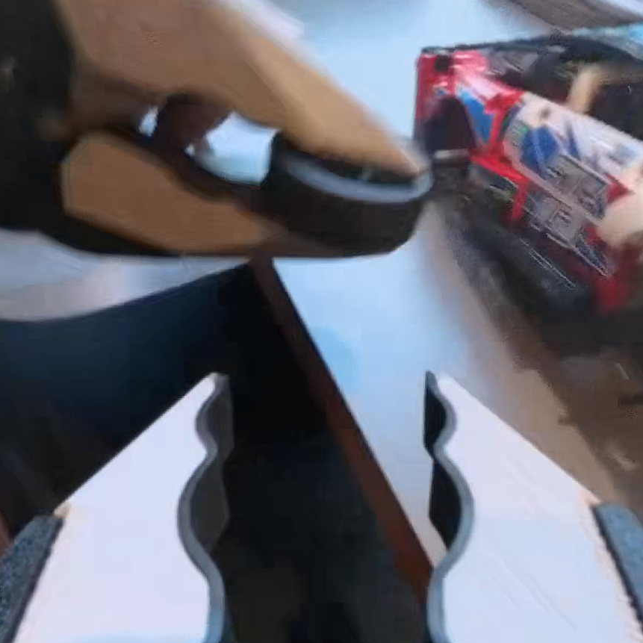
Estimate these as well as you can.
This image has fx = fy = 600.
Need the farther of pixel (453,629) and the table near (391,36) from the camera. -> the table near (391,36)
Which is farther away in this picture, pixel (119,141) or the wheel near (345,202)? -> pixel (119,141)
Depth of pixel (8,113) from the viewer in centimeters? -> around 18.6 cm
